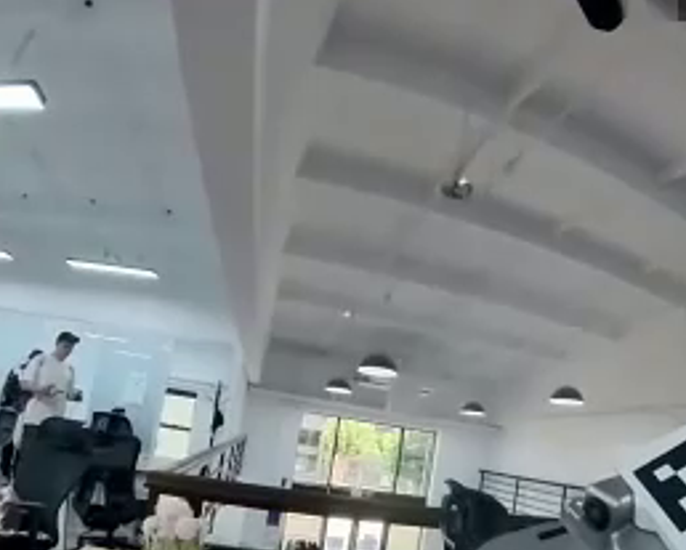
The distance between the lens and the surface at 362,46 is 269.4 centimeters.
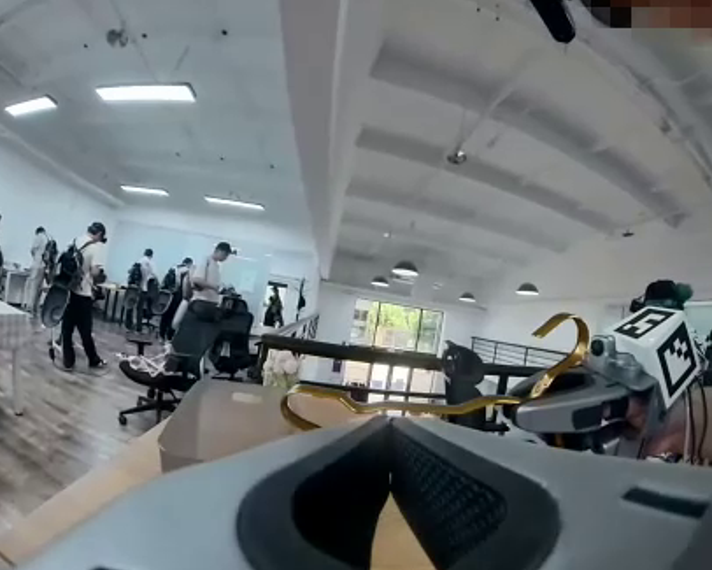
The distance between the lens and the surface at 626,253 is 390.2 centimeters.
